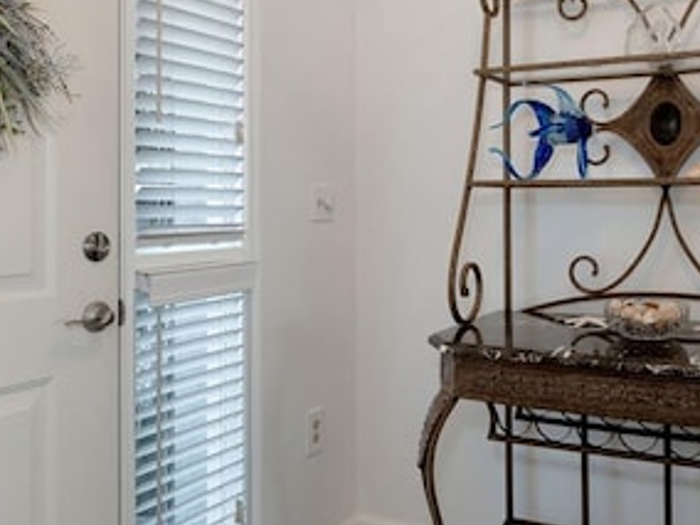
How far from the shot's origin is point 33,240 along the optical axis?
1621 millimetres

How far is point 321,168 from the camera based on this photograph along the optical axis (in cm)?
234

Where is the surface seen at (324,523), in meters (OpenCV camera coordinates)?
(-0.06, 0.83, 2.41)

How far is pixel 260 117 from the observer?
2.10 m

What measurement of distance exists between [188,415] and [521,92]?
4.33ft

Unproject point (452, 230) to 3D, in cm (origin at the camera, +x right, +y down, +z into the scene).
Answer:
(34, -11, 230)

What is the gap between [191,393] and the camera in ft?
6.48

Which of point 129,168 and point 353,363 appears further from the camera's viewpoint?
point 353,363

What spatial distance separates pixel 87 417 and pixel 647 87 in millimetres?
1637

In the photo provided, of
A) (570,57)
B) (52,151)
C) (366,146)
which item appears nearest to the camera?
(52,151)

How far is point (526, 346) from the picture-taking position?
167 cm

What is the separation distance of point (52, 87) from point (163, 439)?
2.85 ft

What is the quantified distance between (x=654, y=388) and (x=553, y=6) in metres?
1.21

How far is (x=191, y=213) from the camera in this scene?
194 cm

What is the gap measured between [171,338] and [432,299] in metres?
0.83

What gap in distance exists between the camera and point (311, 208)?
2.30 metres

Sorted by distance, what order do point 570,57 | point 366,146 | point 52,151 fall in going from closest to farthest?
1. point 52,151
2. point 570,57
3. point 366,146

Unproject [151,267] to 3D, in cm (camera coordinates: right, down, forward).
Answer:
(-46, 1, 185)

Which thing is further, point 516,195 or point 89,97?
point 516,195

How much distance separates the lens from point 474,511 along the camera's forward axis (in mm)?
2312

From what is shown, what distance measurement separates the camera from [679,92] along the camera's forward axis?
6.00 ft

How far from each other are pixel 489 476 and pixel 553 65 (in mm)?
1290

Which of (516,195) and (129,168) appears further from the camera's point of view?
(516,195)
